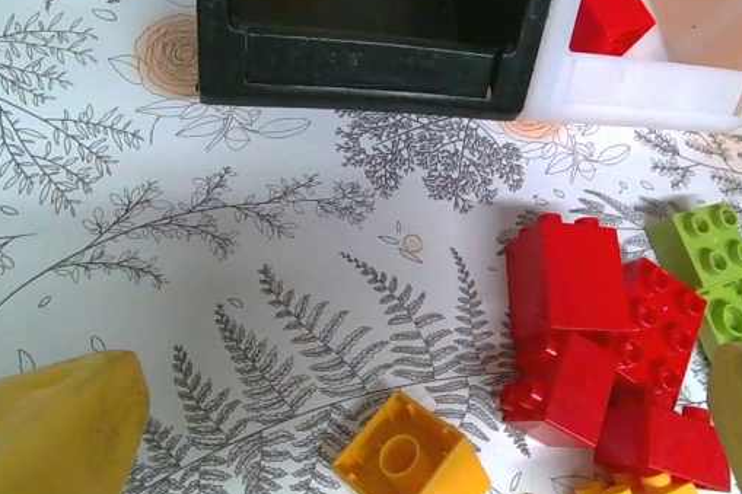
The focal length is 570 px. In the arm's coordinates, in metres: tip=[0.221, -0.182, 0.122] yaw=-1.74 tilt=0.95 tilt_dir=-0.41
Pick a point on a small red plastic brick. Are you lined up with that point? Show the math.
Small red plastic brick: at (559, 398)
Where the gripper would land if lowered vertically: (323, 411)
Offset right in the image ≈ 0.069 m
Offset up in the image ≈ 0.003 m
Image right, in the arm's axes = (cos(yaw), sin(yaw)) = (cos(-1.74), sin(-1.74)) = (-0.168, -0.986)
Image up, in the arm's axes = (-sin(yaw), cos(yaw)) = (0.986, -0.168)
Move = offset right * image right + offset up * image up = 0.069 * (-0.168, -0.986) + 0.003 * (0.986, -0.168) = (-0.009, -0.069) m
Goal = tip + move = (0.221, -0.182) + (-0.009, -0.069) = (0.212, -0.251) m
Distance to move = sqrt((-0.009)^2 + (-0.069)^2) = 0.070 m
Lined up (within 0.02 m)? 0.070 >= 0.02, so no
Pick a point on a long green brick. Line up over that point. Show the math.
Long green brick: at (700, 245)
Where the gripper would land if lowered vertically: (323, 411)
Offset right in the image ≈ 0.149 m
Offset up in the image ≈ 0.063 m
Image right, in the arm's axes = (cos(yaw), sin(yaw)) = (cos(-1.74), sin(-1.74)) = (-0.168, -0.986)
Image up, in the arm's axes = (-sin(yaw), cos(yaw)) = (0.986, -0.168)
Move = offset right * image right + offset up * image up = 0.149 * (-0.168, -0.986) + 0.063 * (0.986, -0.168) = (0.037, -0.157) m
Goal = tip + move = (0.221, -0.182) + (0.037, -0.157) = (0.258, -0.339) m
Distance to move = sqrt(0.037^2 + (-0.157)^2) = 0.161 m
Lined up before the move (within 0.02 m)? 0.161 >= 0.02, so no
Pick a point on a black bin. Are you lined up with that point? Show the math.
Black bin: at (419, 15)
Where the gripper would land if lowered vertically: (323, 411)
Offset right in the image ≈ 0.032 m
Offset up in the image ≈ 0.170 m
Image right, in the arm's axes = (cos(yaw), sin(yaw)) = (cos(-1.74), sin(-1.74)) = (-0.168, -0.986)
Image up, in the arm's axes = (-sin(yaw), cos(yaw)) = (0.986, -0.168)
Move = offset right * image right + offset up * image up = 0.032 * (-0.168, -0.986) + 0.170 * (0.986, -0.168) = (0.162, -0.060) m
Goal = tip + move = (0.221, -0.182) + (0.162, -0.060) = (0.383, -0.242) m
Distance to move = sqrt(0.162^2 + (-0.060)^2) = 0.173 m
Lined up (within 0.02 m)? 0.173 >= 0.02, so no
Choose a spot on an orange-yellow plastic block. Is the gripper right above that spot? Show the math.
Orange-yellow plastic block: at (408, 464)
Where the gripper would land if lowered vertically: (323, 411)
Offset right in the image ≈ 0.023 m
Offset up in the image ≈ -0.015 m
Image right, in the arm's axes = (cos(yaw), sin(yaw)) = (cos(-1.74), sin(-1.74)) = (-0.168, -0.986)
Image up, in the arm's axes = (-sin(yaw), cos(yaw)) = (0.986, -0.168)
Move = offset right * image right + offset up * image up = 0.023 * (-0.168, -0.986) + (-0.015) * (0.986, -0.168) = (-0.019, -0.020) m
Goal = tip + move = (0.221, -0.182) + (-0.019, -0.020) = (0.202, -0.202) m
Distance to move = sqrt((-0.019)^2 + (-0.020)^2) = 0.028 m
Lined up (within 0.02 m)? 0.028 >= 0.02, so no
